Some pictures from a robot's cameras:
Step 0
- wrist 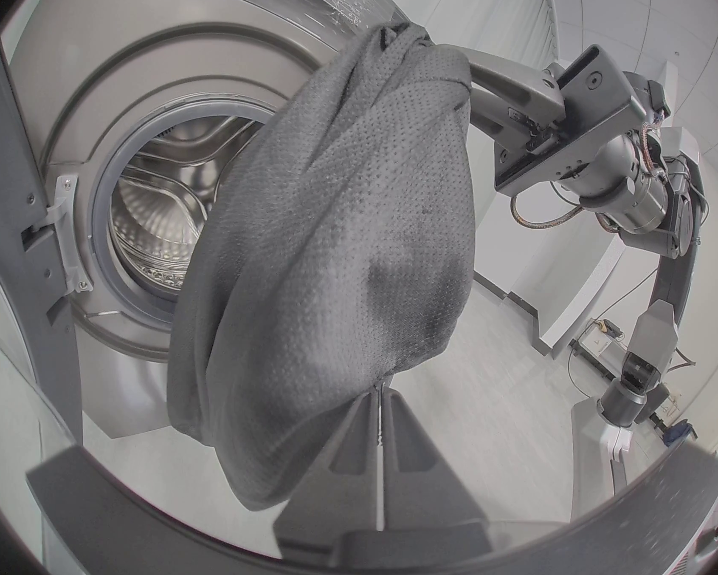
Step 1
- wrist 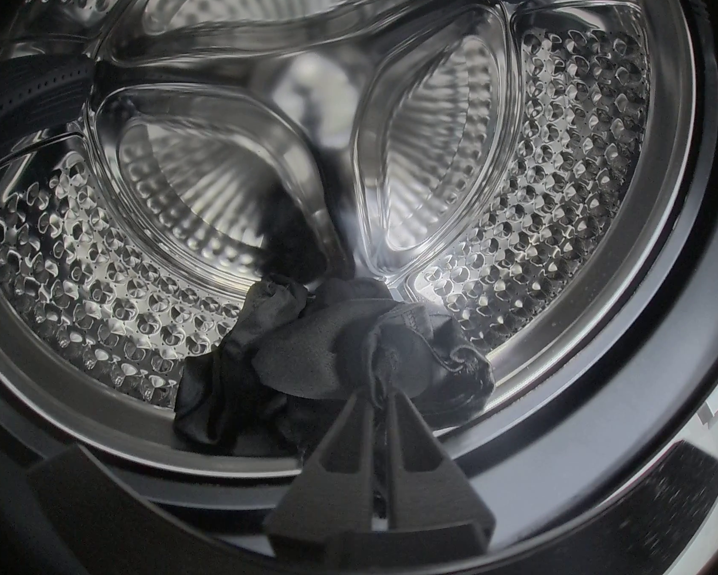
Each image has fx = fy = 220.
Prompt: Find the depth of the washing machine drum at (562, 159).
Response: 13.9 cm

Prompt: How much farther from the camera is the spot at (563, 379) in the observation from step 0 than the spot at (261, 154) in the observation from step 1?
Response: 103.7 cm

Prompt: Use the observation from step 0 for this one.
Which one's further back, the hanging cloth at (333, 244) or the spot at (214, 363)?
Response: the spot at (214, 363)

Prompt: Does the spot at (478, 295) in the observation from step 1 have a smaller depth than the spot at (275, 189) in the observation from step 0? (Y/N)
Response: N

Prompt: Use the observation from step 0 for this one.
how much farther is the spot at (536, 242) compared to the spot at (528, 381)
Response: 79.7 cm

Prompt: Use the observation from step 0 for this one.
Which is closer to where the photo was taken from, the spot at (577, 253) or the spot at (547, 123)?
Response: the spot at (547, 123)

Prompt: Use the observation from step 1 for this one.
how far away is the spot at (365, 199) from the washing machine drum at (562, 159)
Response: 21.3 cm

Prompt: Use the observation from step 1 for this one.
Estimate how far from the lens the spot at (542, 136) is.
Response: 15.2 cm

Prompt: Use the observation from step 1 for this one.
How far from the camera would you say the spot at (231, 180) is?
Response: 19.4 cm

